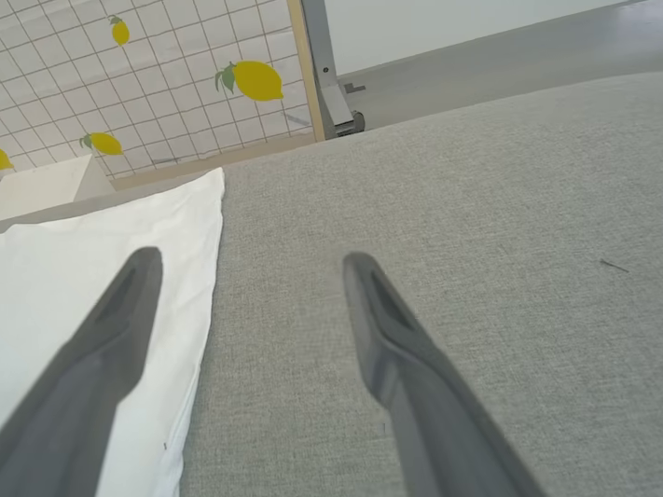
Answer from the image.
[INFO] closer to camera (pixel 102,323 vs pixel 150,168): Pixel 102,323.
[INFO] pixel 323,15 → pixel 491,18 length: 357 millimetres.
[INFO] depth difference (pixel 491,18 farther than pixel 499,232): 721 millimetres.
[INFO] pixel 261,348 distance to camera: 255 millimetres.
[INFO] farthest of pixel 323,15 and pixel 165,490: Pixel 323,15.
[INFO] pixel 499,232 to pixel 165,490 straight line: 226 millimetres.
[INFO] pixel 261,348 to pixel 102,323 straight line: 180 millimetres.
